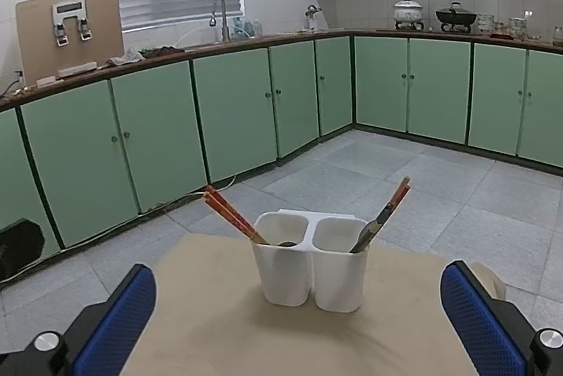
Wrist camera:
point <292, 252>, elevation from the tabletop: 11.4 centimeters
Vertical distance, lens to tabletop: 37.9 centimeters
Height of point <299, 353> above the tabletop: 0.0 centimeters
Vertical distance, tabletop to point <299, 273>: 7.0 centimeters
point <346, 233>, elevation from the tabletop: 10.5 centimeters
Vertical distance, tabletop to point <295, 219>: 11.9 centimeters
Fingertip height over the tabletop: 29.5 centimeters
